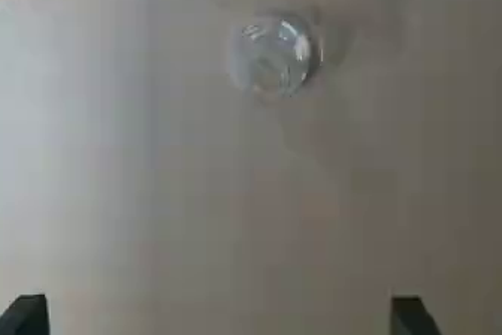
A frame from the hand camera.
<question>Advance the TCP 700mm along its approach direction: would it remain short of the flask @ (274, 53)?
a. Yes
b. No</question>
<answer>b</answer>
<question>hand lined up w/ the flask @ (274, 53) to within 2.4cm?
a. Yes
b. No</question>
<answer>b</answer>
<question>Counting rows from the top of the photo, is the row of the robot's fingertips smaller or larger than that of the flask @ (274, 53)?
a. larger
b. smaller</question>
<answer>a</answer>
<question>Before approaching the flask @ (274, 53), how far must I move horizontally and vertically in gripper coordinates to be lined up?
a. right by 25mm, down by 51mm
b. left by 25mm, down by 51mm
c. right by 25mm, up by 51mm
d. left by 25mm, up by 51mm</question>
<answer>c</answer>
